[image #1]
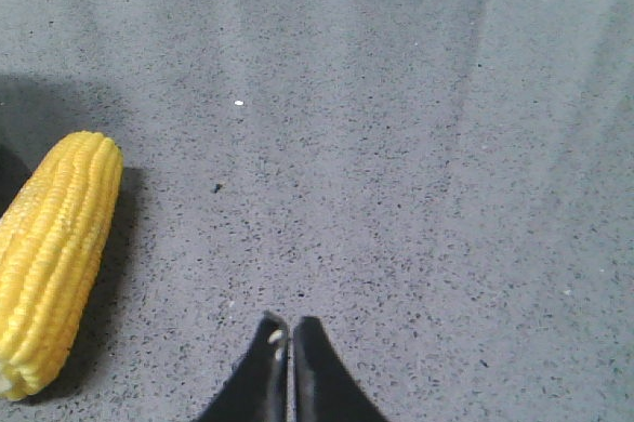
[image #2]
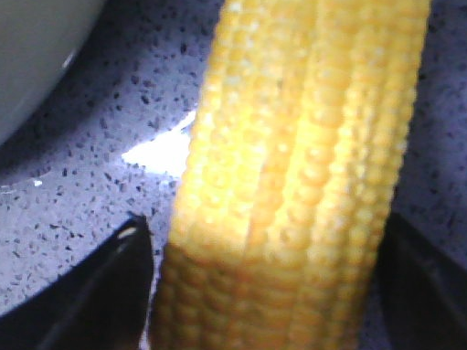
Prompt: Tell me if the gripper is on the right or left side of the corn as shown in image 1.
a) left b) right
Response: b

